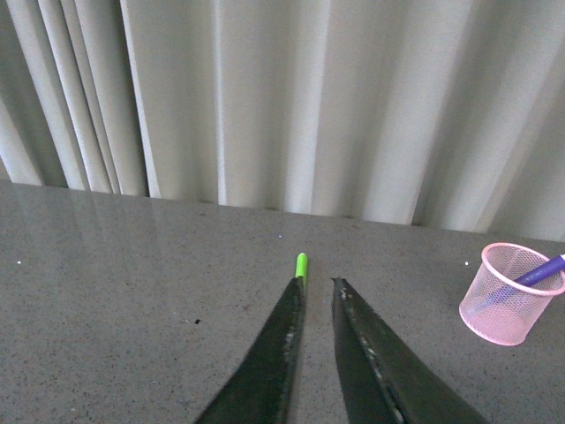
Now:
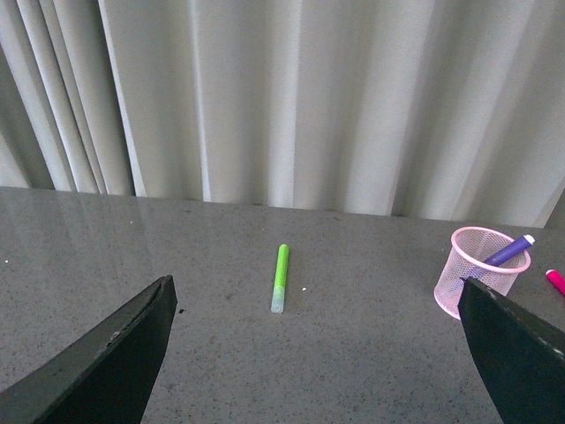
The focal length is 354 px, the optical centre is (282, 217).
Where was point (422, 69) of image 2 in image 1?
[453, 75]
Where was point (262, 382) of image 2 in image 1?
hidden
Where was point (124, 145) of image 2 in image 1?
[139, 144]
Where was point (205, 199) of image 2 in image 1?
[220, 202]
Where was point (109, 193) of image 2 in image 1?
[122, 193]
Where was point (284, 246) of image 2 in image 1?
[303, 254]
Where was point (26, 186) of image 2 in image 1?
[39, 184]
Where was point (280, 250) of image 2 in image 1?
[298, 259]
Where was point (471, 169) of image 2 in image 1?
[498, 179]
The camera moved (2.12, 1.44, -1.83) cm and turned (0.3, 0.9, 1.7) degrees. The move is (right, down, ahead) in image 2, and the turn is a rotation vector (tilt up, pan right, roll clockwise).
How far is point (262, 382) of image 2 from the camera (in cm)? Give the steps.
In image 1: hidden, so can't triangulate
Depth ≈ 36.7 cm
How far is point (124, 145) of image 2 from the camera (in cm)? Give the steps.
In image 1: (139, 144)
Lens distortion: small
Corrected for the turn = (139, 144) rotated by (-0.3, -0.9, -1.7) degrees = (131, 150)
Disparity in x = 131 − 124 = 7 px, too small to triangulate
Depth ≈ 66.1 cm
